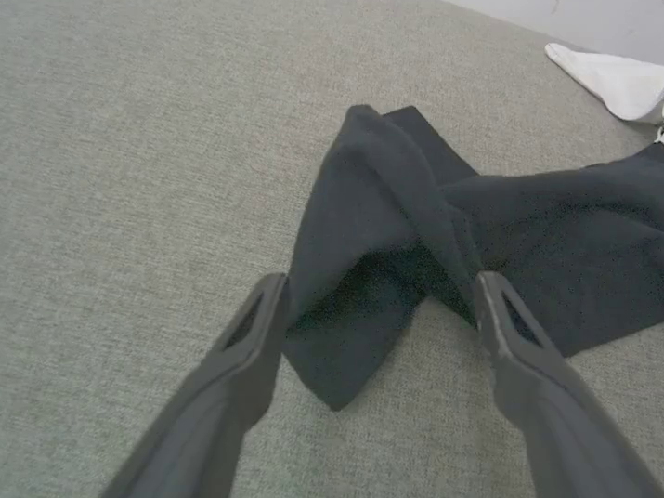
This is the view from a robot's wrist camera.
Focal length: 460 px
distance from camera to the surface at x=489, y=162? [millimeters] about 223 millimeters
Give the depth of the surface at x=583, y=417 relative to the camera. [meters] about 0.063 meters
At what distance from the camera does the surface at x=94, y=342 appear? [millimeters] about 161 millimeters
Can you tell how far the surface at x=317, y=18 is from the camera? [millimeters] about 303 millimeters
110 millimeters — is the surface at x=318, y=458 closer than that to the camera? no
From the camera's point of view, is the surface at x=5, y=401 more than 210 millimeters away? no
